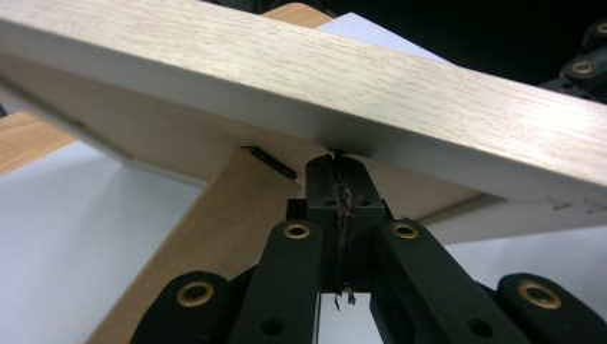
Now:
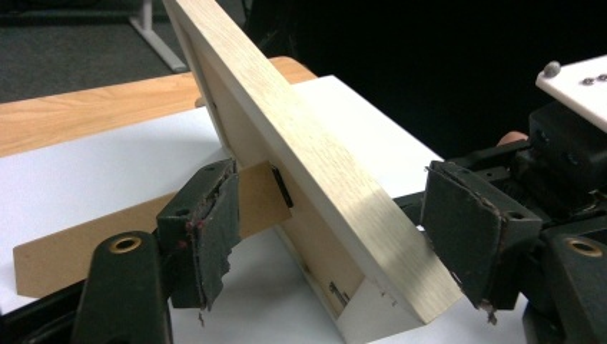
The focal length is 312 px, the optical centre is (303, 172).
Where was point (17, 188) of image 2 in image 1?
out of view
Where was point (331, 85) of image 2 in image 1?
[350, 24]
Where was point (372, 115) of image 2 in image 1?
[406, 51]
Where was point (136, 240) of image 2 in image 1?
on the gripper
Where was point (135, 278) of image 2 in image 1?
on the gripper
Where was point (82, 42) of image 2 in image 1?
hidden
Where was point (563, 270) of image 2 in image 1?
on the gripper
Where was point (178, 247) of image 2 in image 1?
on the gripper
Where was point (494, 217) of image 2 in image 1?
on the gripper
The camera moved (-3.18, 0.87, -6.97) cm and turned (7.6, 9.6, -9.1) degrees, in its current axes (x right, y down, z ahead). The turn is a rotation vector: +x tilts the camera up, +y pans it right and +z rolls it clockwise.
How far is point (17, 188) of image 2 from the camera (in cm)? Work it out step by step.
Same point in image 1: out of view, so can't triangulate
Depth ~ 25.8 cm
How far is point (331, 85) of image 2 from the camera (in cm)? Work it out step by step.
Same point in image 1: (350, 24)
Lens distortion: small
With the camera's turn undone = (350, 24) rotated by (-7.6, -9.6, 9.1) degrees = (315, 78)
Shift in x = 315 - 331 = -16 px
Pixels from centre = 315 - 303 = 12 px
Depth = (focal length * move right - pixels from centre * move ahead) / shift = (312 * (-3.18) - 12 * (-6.97)) / (-16) = (-992.16 - (-83.64)) / (-16) = -908.52 / (-16) = 56.8 cm
